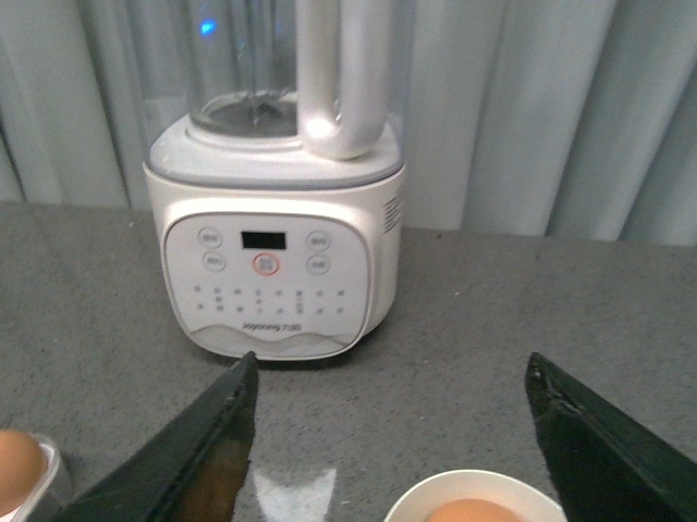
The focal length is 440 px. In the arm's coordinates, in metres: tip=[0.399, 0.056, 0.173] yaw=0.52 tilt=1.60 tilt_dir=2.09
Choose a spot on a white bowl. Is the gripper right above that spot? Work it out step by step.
White bowl: at (449, 486)
Where the gripper would land: below the picture
Error right in the picture ≈ 0.046 m
Error up in the picture ≈ 0.074 m
Picture right, in the arm's axes = (cos(yaw), sin(yaw)) = (cos(0.52), sin(0.52)) = (0.868, 0.497)
Picture up, in the arm's axes = (-sin(yaw), cos(yaw)) = (-0.497, 0.868)
Move = error right · picture right + error up · picture up = 0.046 · (0.868, 0.497) + 0.074 · (-0.497, 0.868) = (0.003, 0.087) m
Target = tip + move = (0.399, 0.056) + (0.003, 0.087) = (0.402, 0.143) m
Distance to move = √(0.003² + 0.087²) = 0.087 m
Lined up (within 0.02 m)? 0.087 ≥ 0.02, so no
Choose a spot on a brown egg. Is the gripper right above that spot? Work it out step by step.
Brown egg: at (23, 459)
Where the gripper would land: below the picture
Error right in the picture ≈ -0.195 m
Error up in the picture ≈ 0.085 m
Picture right, in the arm's axes = (cos(yaw), sin(yaw)) = (cos(0.52), sin(0.52)) = (0.868, 0.497)
Picture up, in the arm's axes = (-sin(yaw), cos(yaw)) = (-0.497, 0.868)
Move = error right · picture right + error up · picture up = -0.195 · (0.868, 0.497) + 0.085 · (-0.497, 0.868) = (-0.212, -0.023) m
Target = tip + move = (0.399, 0.056) + (-0.212, -0.023) = (0.187, 0.033) m
Distance to move = √((-0.212)² + (-0.023)²) = 0.213 m
Lined up (within 0.02 m)? 0.213 ≥ 0.02, so no
